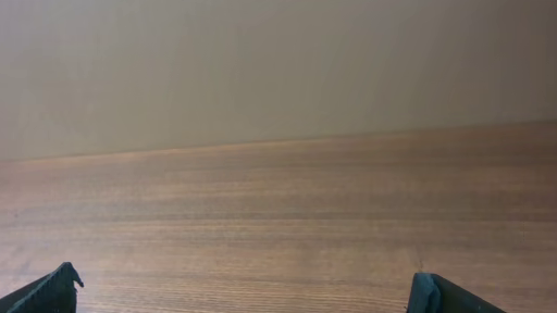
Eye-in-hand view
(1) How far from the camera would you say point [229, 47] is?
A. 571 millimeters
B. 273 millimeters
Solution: A.
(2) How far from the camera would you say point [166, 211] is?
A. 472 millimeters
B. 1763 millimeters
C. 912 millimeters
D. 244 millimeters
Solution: A.
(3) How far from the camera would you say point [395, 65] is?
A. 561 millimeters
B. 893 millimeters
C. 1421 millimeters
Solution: A.
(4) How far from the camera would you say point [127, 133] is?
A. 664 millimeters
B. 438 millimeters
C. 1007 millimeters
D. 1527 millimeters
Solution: A.
